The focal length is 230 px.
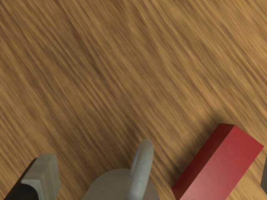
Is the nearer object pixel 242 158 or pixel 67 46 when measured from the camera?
pixel 242 158

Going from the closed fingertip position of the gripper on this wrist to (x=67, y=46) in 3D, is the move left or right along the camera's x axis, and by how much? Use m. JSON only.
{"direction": "left", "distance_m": 0.078}

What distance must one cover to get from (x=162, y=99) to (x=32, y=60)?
134mm

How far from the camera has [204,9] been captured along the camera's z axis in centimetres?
22.5

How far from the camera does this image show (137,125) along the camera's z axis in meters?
0.22

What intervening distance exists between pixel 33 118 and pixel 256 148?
201 millimetres

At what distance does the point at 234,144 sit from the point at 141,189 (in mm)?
93

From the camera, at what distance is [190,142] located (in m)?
0.22

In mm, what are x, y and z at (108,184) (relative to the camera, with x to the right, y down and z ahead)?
(-19, 63, 168)

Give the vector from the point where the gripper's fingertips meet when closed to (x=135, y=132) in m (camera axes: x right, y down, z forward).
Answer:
(-0.011, -0.002, 0.109)

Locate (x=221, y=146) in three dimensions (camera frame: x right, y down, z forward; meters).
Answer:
(0.071, 0.037, 0.182)

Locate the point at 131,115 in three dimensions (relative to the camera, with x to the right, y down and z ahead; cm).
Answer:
(-0.2, 1.6, 21.9)

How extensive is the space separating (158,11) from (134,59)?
0.05 meters

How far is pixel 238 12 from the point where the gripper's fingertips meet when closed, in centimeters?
19.0

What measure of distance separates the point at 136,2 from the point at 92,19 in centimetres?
4.7

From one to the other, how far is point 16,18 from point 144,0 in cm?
13.0

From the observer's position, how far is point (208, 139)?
213mm

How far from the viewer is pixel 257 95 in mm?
219

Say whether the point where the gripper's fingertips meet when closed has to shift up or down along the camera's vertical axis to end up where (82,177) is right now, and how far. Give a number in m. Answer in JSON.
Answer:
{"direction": "down", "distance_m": 0.041}

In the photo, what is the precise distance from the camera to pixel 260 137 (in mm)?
216

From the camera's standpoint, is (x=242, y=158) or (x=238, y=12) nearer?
(x=242, y=158)

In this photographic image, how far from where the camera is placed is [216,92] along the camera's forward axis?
0.720ft

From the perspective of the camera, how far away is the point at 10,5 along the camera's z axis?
229 mm

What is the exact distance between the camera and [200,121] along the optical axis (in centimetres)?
21.8
